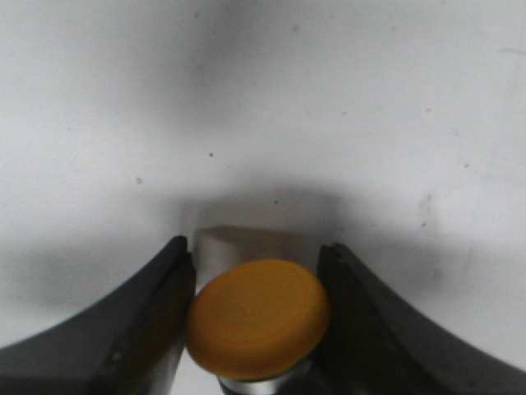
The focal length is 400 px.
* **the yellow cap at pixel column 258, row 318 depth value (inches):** 4
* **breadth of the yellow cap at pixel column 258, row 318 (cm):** 4
